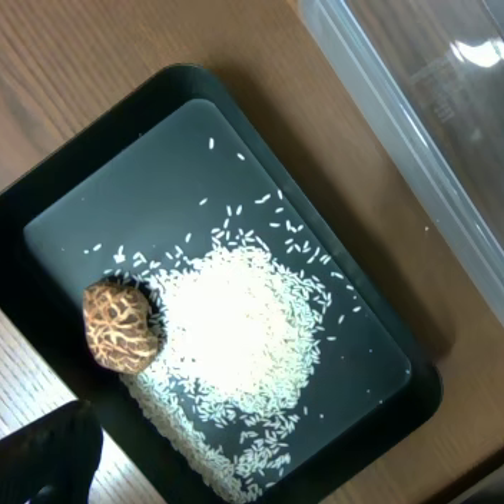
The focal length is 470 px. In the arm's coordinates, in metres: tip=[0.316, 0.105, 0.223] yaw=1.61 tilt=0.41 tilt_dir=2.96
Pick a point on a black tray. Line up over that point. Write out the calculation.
Black tray: pixel (33, 234)
Spot straight below the gripper: (288, 288)
Offset right in the image ≈ -0.173 m
Offset up in the image ≈ 0.037 m
Image right, in the arm's axes = (cos(yaw), sin(yaw)) = (cos(1.61), sin(1.61)) = (-0.039, 0.999)
Image up, in the arm's axes = (-sin(yaw), cos(yaw)) = (-0.999, -0.039)
Move = offset right · image right + offset up · image up = -0.173 · (-0.039, 0.999) + 0.037 · (-0.999, -0.039) = (-0.030, -0.174) m
Target = tip + move = (0.316, 0.105) + (-0.030, -0.174) = (0.286, -0.069) m
Length of the move = √((-0.030)² + (-0.174)²) = 0.177 m
Already lined up (within 0.02 m)? 0.177 ≥ 0.02, so no
